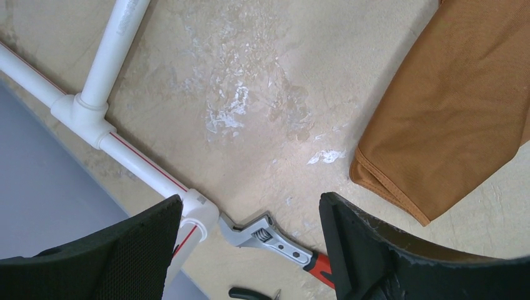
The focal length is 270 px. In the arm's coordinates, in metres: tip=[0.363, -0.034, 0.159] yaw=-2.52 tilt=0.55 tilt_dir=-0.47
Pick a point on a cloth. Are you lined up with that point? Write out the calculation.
Cloth: at (447, 130)
Spot straight below the gripper: (298, 130)
Error right in the picture ≈ 0.131 m
Error up in the picture ≈ 0.014 m
Picture right, in the arm's axes = (cos(yaw), sin(yaw)) = (cos(-2.52), sin(-2.52)) = (-0.813, -0.582)
Picture up, in the arm's axes = (-sin(yaw), cos(yaw)) = (0.582, -0.813)
Move = error right × picture right + error up × picture up = 0.131 × (-0.813, -0.582) + 0.014 × (0.582, -0.813) = (-0.098, -0.088) m
New position = tip + move = (0.363, -0.034) + (-0.098, -0.088) = (0.265, -0.122) m
Length of the move = √((-0.098)² + (-0.088)²) = 0.132 m
Lined up (within 0.02 m)? 0.132 ≥ 0.02, so no
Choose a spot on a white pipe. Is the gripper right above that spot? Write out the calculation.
White pipe: at (127, 12)
Spot straight below the gripper: (298, 130)
Error right in the picture ≈ -0.161 m
Error up in the picture ≈ 0.112 m
Picture right, in the arm's axes = (cos(yaw), sin(yaw)) = (cos(-2.52), sin(-2.52)) = (-0.813, -0.582)
Picture up, in the arm's axes = (-sin(yaw), cos(yaw)) = (0.582, -0.813)
Move = error right × picture right + error up × picture up = -0.161 × (-0.813, -0.582) + 0.112 × (0.582, -0.813) = (0.196, 0.003) m
New position = tip + move = (0.363, -0.034) + (0.196, 0.003) = (0.559, -0.031) m
Length of the move = √(0.196² + 0.003²) = 0.196 m
Lined up (within 0.02 m)? 0.196 ≥ 0.02, so no
